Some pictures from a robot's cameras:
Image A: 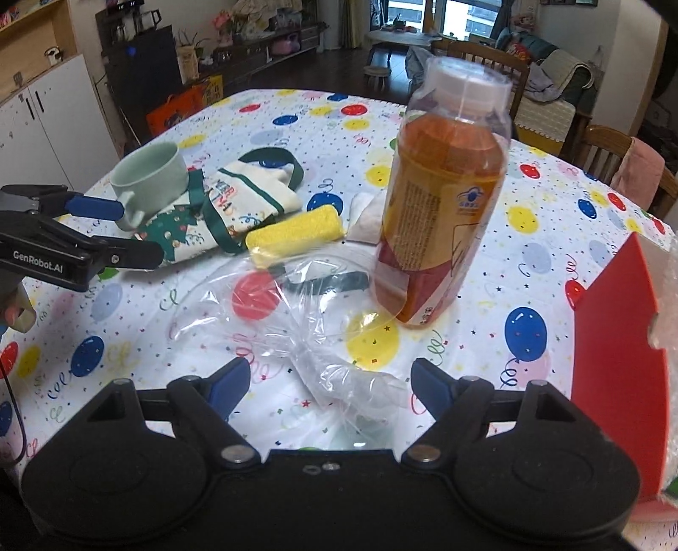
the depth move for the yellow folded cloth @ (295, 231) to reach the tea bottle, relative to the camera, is closer
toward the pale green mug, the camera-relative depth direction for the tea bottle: farther
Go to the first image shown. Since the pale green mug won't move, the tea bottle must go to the left in the image to meet it.
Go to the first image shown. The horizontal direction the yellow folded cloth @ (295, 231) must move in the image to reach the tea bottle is right.
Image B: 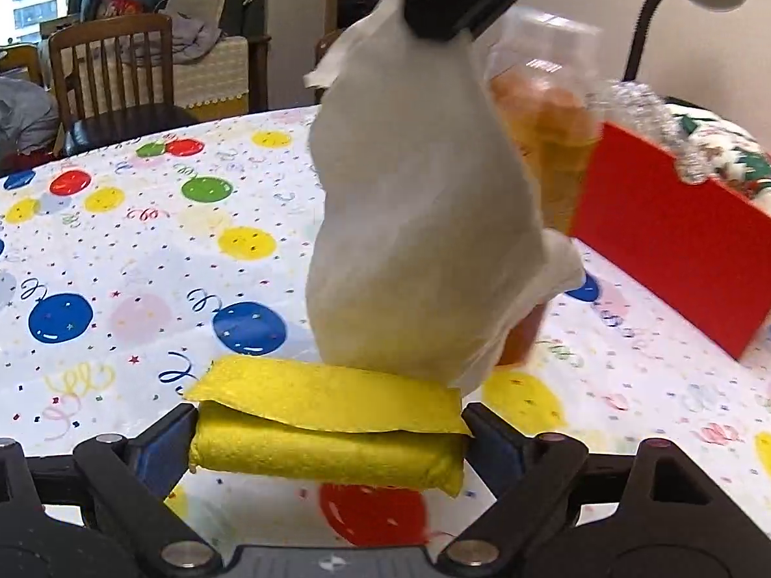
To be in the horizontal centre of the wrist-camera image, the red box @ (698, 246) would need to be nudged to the left.
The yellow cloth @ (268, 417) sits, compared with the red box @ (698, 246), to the left in the photo.
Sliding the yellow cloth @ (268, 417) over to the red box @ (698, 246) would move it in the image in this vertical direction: up.
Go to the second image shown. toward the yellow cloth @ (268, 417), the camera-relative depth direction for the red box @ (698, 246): closer
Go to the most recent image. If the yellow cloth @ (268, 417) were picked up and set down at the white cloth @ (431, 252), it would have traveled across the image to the right.
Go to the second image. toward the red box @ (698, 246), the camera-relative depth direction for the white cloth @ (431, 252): farther
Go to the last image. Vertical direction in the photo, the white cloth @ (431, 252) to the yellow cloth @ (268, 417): down.
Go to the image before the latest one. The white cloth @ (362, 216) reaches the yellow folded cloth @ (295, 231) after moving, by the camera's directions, 60 mm left, 15 mm down and 6 mm back.
